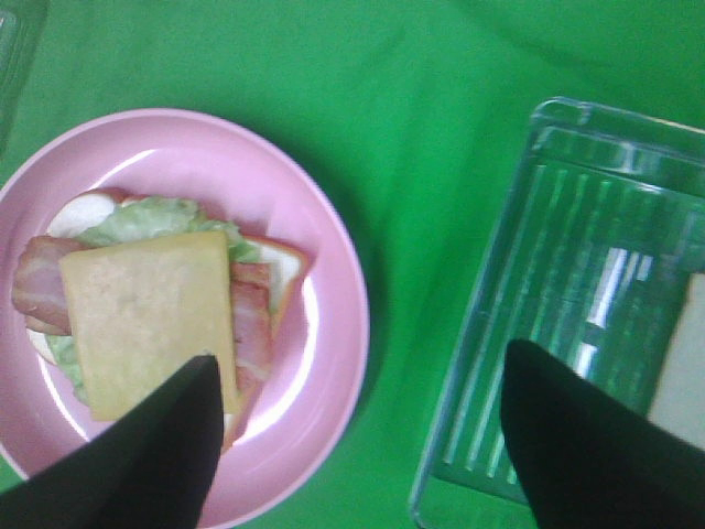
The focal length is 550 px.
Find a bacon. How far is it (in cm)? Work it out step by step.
Position in the image: (38, 287)
Endpoints: (38, 325), (54, 237)
Apparent span = √((54 − 38)² + (325 − 237)²) = 89 px
Actual span ≈ 4.7 cm
Distance = focal length × actual span / apparent span = 550 × 4.7 / 89 = 29.0 cm
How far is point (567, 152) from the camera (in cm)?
27.9
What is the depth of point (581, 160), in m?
0.279
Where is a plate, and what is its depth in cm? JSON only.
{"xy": [150, 151], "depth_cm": 29.1}
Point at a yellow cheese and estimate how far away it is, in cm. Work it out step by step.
Position in the image: (148, 300)
Endpoints: (74, 335), (232, 321)
Apparent span = √((232 − 74)² + (335 − 321)²) = 159 px
Actual span ≈ 8.2 cm
Distance = focal length × actual span / apparent span = 550 × 8.2 / 159 = 28.4 cm
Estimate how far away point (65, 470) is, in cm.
7.5
